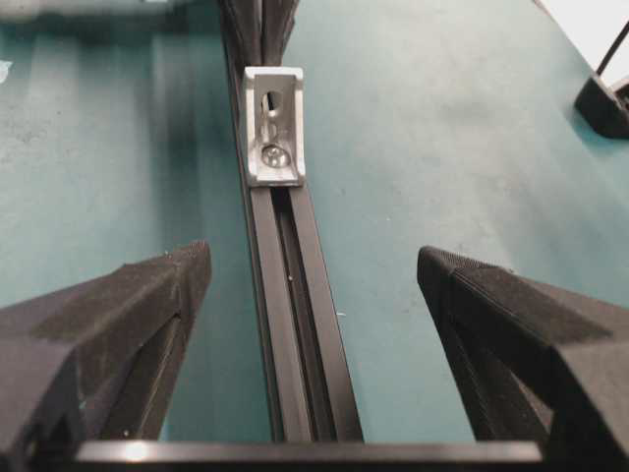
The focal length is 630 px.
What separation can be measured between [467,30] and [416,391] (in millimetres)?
246

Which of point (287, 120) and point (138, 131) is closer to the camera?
point (287, 120)

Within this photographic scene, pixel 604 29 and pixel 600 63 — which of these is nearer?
pixel 600 63

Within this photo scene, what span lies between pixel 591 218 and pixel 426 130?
84 mm

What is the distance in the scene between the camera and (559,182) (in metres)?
0.29

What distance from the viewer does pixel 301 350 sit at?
0.552 ft

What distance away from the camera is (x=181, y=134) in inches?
10.55

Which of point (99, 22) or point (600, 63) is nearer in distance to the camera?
point (99, 22)

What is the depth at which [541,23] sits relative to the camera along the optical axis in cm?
39.0

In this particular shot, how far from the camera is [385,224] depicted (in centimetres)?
25.2

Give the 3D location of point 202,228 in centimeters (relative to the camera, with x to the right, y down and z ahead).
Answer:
(-3.8, -0.1, 23.5)

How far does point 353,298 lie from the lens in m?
0.22

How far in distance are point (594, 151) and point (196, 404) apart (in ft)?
0.76

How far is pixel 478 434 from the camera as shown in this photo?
0.412 ft

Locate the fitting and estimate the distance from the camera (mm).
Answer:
(276, 129), 213 mm

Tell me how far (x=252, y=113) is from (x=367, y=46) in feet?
0.53

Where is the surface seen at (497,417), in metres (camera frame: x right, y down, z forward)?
(0.038, 0.037, 0.123)

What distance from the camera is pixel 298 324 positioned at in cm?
17.3
